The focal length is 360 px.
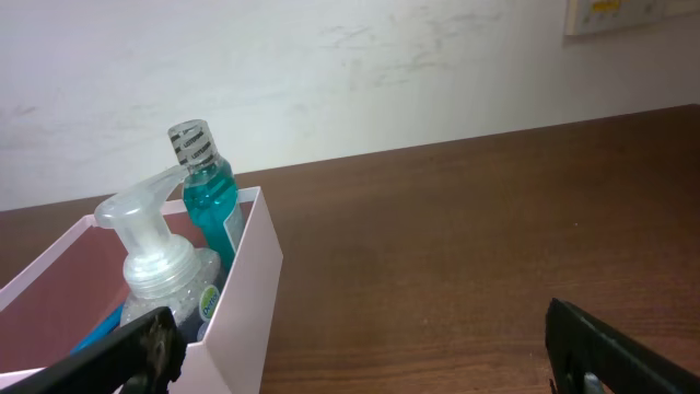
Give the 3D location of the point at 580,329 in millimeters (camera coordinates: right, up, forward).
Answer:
(50, -29, 75)

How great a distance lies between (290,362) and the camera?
0.285 metres

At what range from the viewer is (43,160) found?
25.14 inches

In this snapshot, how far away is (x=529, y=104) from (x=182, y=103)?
22.70 inches

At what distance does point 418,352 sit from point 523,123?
476 mm

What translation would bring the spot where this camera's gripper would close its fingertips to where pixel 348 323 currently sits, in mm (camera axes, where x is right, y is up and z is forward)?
(2, -76, 215)

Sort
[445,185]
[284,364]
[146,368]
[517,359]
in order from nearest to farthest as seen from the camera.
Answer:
[146,368] < [517,359] < [284,364] < [445,185]

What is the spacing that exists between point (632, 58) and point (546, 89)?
5.14 inches

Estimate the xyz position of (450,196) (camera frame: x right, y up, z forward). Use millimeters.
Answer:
(134, -1, 460)

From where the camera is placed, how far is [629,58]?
547 mm

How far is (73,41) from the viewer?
54.0 centimetres

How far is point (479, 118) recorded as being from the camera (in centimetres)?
59.7

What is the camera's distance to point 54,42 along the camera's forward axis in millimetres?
541

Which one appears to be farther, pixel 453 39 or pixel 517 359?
pixel 453 39

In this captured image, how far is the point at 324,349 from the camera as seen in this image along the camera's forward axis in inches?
11.43

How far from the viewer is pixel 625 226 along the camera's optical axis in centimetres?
36.0

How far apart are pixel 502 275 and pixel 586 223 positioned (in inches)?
4.88

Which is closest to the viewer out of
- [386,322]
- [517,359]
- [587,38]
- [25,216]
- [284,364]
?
[517,359]

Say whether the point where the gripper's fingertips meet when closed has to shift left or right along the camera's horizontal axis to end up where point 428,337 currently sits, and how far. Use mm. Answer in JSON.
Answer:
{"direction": "right", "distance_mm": 66}

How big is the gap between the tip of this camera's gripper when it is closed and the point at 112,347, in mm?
53

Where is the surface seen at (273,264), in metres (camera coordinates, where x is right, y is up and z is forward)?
(-0.076, -0.071, 0.370)

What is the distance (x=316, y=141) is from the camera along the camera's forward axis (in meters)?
0.619

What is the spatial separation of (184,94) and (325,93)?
0.760ft

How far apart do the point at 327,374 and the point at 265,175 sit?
400 mm

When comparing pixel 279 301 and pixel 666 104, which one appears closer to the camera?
pixel 279 301

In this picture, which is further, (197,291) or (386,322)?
(386,322)

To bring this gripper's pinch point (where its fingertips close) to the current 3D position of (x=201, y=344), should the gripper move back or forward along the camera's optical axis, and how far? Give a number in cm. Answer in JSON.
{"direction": "forward", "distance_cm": 10.7}
